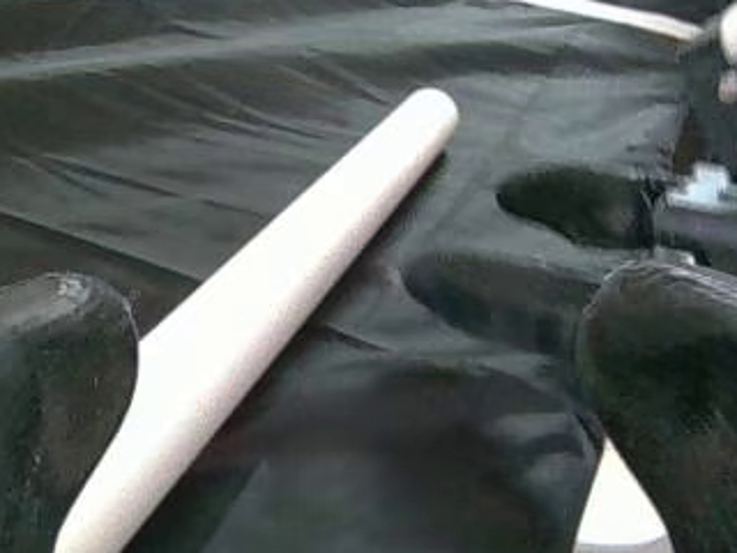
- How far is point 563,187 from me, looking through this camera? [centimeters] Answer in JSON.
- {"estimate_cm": 32.0}
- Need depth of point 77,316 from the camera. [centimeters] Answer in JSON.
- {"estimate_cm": 8.6}
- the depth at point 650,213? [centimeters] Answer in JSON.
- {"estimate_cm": 28.2}
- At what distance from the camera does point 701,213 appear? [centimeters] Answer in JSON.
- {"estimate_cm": 26.7}
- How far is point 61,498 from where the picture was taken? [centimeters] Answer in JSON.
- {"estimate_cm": 8.2}
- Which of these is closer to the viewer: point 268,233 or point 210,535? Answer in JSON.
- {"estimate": "point 210,535"}
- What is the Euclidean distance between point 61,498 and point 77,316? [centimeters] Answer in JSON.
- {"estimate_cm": 1.7}
